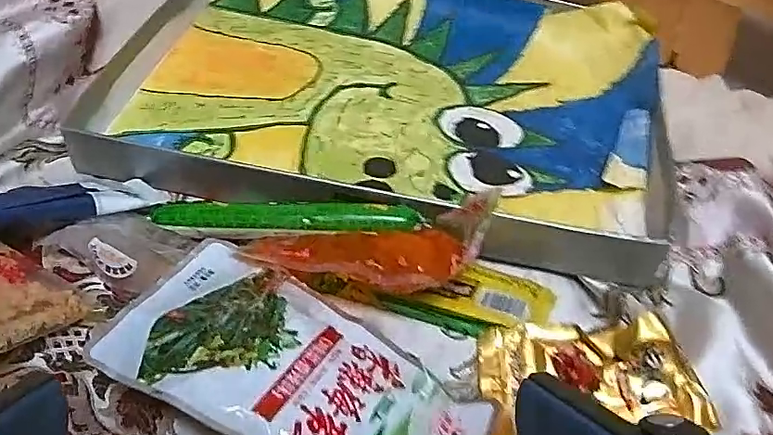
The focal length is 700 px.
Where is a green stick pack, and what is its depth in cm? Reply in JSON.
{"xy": [284, 213], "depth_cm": 35.0}
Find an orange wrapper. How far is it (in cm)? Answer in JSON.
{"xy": [366, 257], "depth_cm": 30.8}
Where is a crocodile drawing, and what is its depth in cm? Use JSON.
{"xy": [396, 101], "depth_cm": 46.2}
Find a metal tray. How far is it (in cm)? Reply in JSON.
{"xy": [562, 247], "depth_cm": 33.5}
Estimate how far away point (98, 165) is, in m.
0.407
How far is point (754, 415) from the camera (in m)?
0.250
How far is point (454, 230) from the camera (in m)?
0.307
